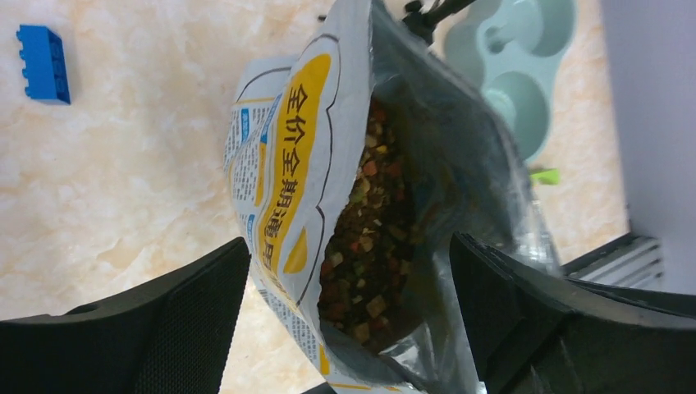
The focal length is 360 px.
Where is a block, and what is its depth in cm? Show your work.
Pixel: (44, 73)
Opposite edges: (37, 25), (48, 103)
Size in pixels = sqrt((48 - 37)^2 + (103 - 25)^2) = 79 px
Physical size: about 6.6 cm
Distance = focal length * physical size / size in pixels = 360 * 6.6 / 79 = 30.1 cm
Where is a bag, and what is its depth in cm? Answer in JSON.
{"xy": [366, 81], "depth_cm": 14.0}
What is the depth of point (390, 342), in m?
0.255
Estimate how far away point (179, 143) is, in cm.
38.4
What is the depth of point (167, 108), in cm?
37.7
